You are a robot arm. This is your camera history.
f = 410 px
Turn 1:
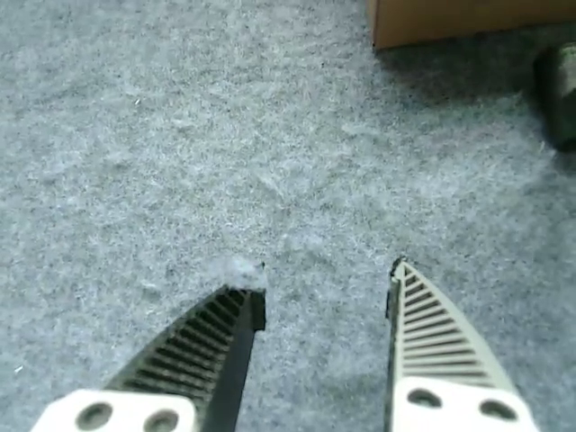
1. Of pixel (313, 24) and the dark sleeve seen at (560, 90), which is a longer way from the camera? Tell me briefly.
Pixel (313, 24) is further.
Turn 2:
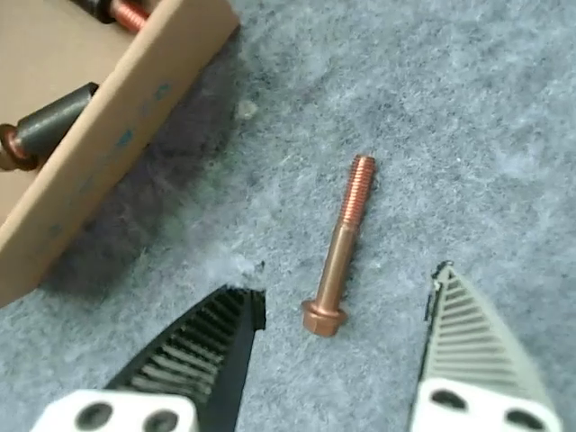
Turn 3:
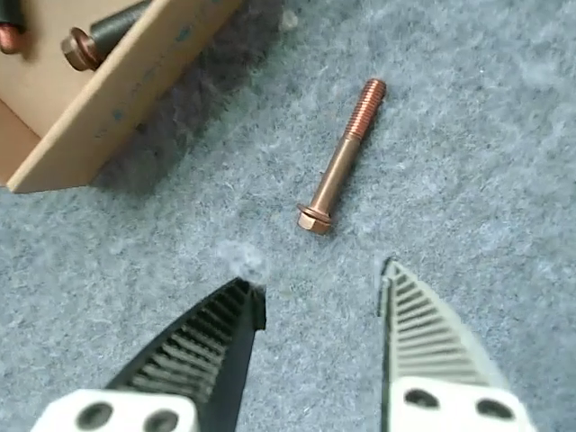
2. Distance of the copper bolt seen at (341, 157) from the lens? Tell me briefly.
Somewhere near 18.5 cm.
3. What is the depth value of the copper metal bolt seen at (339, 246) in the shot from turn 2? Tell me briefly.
Somewhere near 16.4 cm.
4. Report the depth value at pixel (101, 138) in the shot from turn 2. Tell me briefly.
13.3 cm, roughly.
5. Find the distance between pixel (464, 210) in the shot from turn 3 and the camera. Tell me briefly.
Maybe 18.7 cm.
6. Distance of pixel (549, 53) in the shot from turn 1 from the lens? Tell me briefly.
Maybe 14.5 cm.
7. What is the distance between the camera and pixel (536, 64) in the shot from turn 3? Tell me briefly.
17.6 cm, roughly.
